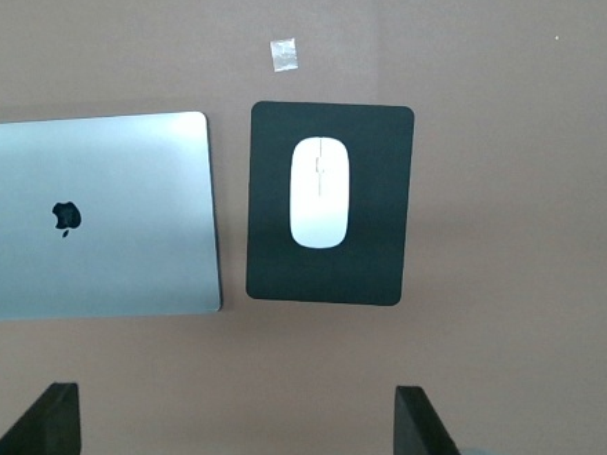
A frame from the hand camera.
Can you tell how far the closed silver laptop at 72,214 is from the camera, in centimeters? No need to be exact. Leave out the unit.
55
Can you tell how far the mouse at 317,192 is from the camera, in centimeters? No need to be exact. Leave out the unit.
55
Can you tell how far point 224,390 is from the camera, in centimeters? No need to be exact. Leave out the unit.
60
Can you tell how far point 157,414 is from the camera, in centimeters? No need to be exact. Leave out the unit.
61
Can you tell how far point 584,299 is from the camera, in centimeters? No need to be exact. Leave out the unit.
58
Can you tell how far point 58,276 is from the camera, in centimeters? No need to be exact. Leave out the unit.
56
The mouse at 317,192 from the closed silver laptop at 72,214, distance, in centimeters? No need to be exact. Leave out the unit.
26
